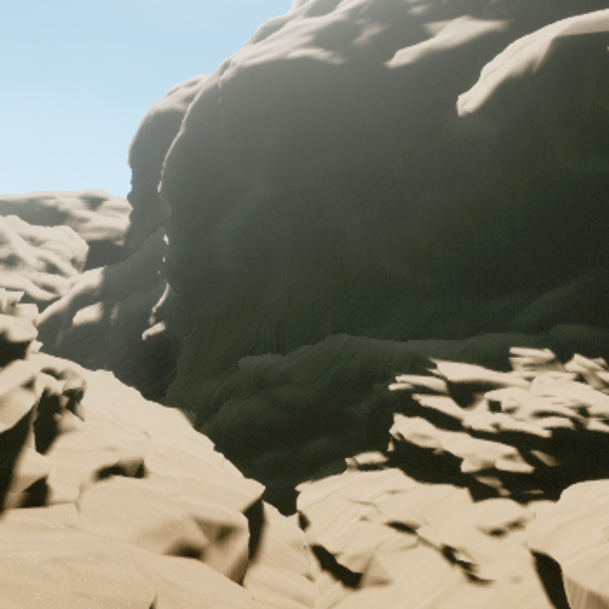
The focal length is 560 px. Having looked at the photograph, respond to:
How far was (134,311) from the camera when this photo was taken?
67.5 metres

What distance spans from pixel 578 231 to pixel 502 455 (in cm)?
1165

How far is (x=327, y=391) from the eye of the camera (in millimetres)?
25353

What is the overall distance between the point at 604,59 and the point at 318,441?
17.0 m

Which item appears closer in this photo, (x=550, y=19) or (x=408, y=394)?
(x=408, y=394)

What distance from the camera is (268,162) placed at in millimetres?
37720

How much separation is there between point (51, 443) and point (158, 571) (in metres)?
2.80

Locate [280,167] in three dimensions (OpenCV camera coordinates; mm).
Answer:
(-1731, -9254, 36355)

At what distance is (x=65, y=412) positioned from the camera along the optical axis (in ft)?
29.1

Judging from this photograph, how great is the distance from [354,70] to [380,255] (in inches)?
533

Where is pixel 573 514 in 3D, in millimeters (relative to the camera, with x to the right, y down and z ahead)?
(5576, 4340, 13938)

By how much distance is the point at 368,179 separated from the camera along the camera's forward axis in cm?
3233

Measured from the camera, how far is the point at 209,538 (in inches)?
320

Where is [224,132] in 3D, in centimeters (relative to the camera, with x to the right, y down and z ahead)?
(-669, -1439, 4427)

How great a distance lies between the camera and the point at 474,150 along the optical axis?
1086 inches

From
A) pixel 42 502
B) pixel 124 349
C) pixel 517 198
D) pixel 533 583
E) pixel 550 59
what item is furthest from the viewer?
pixel 124 349

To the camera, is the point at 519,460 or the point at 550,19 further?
the point at 550,19

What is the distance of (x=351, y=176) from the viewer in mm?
33025

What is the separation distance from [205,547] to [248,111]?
37869mm

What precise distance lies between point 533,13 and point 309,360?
23789 millimetres

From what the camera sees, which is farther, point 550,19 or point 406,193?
point 550,19

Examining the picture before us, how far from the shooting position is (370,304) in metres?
30.8

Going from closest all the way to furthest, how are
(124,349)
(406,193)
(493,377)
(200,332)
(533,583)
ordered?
(533,583)
(493,377)
(406,193)
(200,332)
(124,349)
